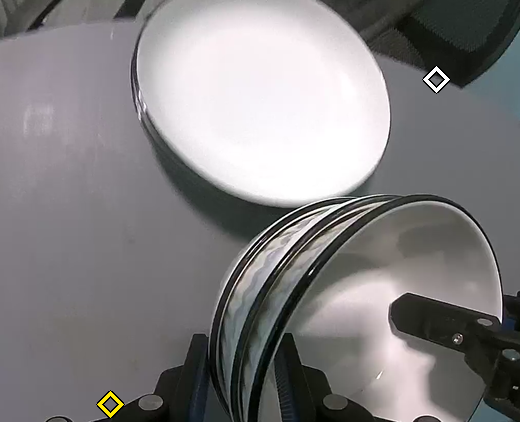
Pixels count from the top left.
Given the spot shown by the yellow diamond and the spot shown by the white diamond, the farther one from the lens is the spot shown by the white diamond.
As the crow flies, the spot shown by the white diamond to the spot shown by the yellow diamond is 41 centimeters.
